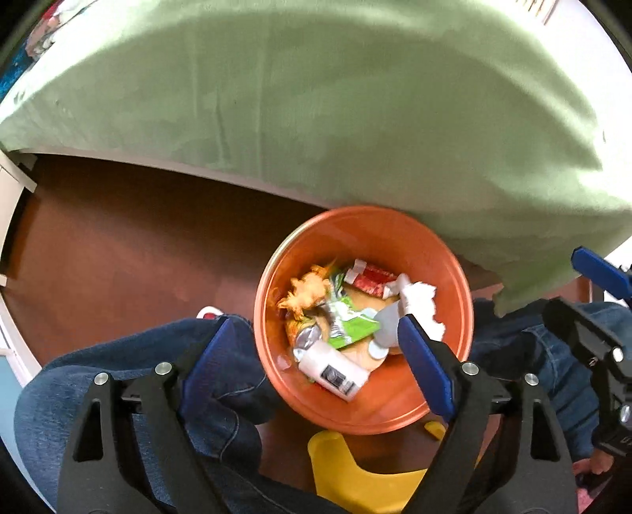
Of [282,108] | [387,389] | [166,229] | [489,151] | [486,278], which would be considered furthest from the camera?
[166,229]

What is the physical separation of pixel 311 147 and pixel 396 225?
0.425 feet

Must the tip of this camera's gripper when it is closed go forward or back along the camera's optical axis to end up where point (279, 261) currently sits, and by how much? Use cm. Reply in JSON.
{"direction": "forward", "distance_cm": 10.4}

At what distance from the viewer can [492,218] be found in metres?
0.194

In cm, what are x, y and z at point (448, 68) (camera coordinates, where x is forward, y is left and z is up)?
(10.1, -8.2, 11.7)

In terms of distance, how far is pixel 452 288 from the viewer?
9.94 inches

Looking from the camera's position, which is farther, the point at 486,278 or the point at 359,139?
the point at 486,278

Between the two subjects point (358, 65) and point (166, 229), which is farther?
point (166, 229)

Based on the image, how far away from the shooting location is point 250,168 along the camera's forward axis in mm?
256

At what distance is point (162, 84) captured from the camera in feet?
0.494

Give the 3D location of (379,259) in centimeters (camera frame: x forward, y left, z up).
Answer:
(35.0, -9.1, -0.5)

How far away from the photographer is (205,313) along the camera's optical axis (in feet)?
1.466

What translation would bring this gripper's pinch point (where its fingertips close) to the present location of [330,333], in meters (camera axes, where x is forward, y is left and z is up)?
(0.177, -0.017, -0.067)

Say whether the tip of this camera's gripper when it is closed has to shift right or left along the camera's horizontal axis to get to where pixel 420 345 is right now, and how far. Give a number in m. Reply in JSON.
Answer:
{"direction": "right", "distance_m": 0.043}

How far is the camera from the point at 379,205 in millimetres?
249

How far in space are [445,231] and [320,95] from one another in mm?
196

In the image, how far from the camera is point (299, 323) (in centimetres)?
31.4

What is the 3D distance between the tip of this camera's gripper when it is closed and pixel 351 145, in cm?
14.2

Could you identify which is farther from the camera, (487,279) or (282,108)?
(487,279)

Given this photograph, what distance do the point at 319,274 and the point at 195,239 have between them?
33.3 cm

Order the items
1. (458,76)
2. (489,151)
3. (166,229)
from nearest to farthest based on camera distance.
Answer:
(458,76)
(489,151)
(166,229)

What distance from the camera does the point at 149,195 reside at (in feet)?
1.728

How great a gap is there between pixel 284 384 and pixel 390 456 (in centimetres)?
45.9

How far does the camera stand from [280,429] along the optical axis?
1.387 ft

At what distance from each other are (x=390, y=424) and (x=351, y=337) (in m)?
0.129

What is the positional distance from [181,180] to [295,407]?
588 mm

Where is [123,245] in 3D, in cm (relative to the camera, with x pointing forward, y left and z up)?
(49.0, 50.8, 2.7)
